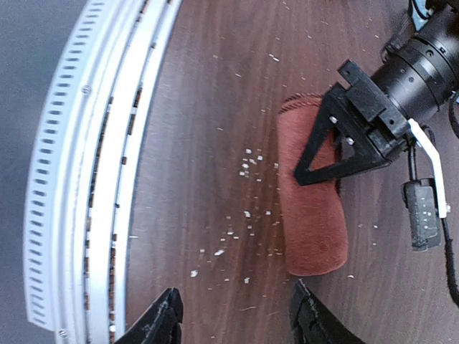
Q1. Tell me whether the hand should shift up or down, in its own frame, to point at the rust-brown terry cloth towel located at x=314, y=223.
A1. Shift down.

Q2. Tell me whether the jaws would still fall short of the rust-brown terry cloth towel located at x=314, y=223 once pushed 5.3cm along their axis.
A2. yes

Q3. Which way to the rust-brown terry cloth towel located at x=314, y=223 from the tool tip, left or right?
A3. Right, I think.

